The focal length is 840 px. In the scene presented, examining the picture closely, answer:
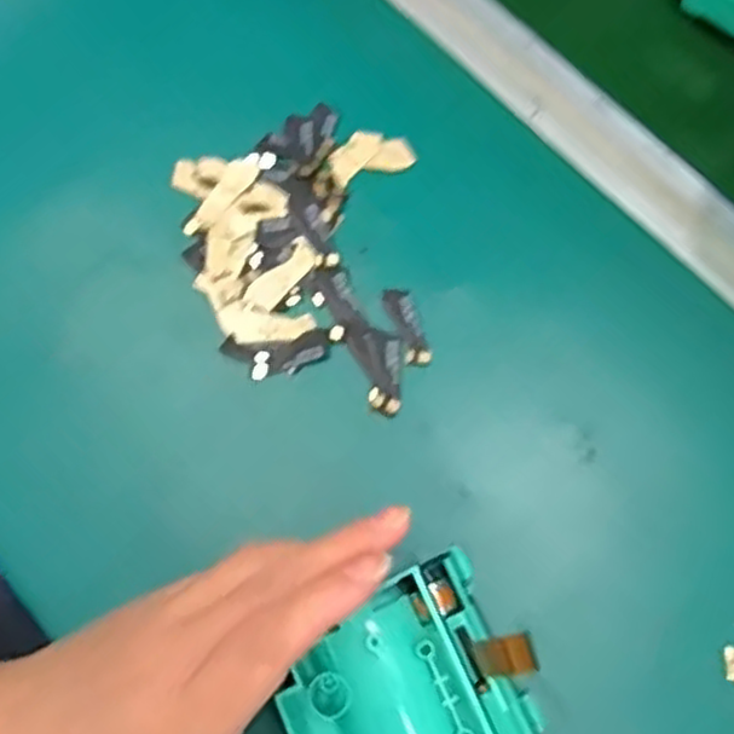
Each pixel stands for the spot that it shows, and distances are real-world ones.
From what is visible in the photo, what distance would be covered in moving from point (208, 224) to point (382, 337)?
0.312 ft

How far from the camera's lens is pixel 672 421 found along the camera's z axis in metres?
0.366

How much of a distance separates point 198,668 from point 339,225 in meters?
0.192

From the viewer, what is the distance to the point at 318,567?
0.286 metres

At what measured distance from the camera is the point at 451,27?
0.400 metres

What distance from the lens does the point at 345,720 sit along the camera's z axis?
29.9 cm

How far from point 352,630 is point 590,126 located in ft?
0.825

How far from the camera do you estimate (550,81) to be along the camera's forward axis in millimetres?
396

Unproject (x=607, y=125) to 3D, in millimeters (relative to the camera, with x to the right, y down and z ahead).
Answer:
(115, -116, 392)

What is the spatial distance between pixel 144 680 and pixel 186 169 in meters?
0.220

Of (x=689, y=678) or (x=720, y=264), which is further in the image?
(x=720, y=264)

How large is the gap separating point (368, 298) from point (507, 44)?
0.149m

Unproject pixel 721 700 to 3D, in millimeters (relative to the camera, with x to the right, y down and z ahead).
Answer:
(132, 124, 327)

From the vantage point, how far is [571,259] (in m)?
0.390

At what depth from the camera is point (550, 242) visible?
1.287 ft

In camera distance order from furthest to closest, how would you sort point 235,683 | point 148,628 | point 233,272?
1. point 233,272
2. point 148,628
3. point 235,683

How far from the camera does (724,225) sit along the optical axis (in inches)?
14.69

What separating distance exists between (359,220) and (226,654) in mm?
192

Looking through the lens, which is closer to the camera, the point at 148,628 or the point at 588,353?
the point at 148,628

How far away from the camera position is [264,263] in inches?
14.53

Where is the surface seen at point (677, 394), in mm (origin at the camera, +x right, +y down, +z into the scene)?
(136, 12, 370)

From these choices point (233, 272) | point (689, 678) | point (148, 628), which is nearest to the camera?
point (148, 628)

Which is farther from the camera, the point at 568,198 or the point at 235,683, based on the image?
the point at 568,198
